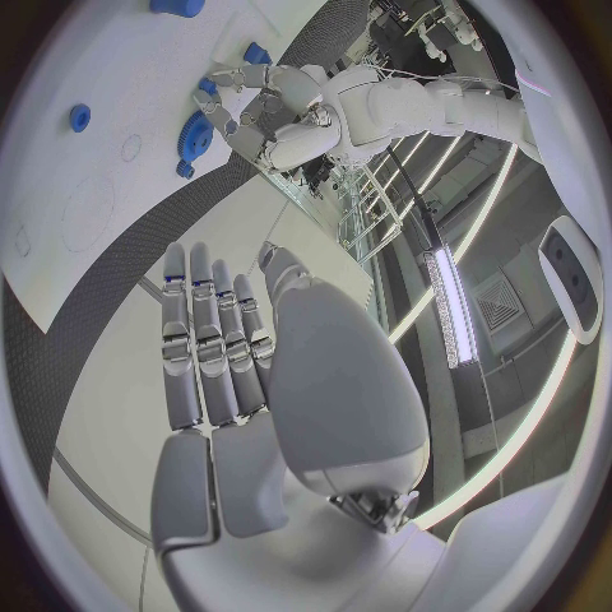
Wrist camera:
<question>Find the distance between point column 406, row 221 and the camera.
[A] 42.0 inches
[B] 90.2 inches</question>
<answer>B</answer>
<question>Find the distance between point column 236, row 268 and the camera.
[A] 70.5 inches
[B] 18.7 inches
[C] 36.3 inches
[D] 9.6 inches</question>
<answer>C</answer>
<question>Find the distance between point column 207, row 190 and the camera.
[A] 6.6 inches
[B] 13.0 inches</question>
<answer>B</answer>
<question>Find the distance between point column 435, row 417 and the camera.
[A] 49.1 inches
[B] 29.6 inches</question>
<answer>A</answer>
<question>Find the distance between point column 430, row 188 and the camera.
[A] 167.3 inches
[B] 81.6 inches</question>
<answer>B</answer>
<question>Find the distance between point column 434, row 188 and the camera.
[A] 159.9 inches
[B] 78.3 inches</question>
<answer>B</answer>
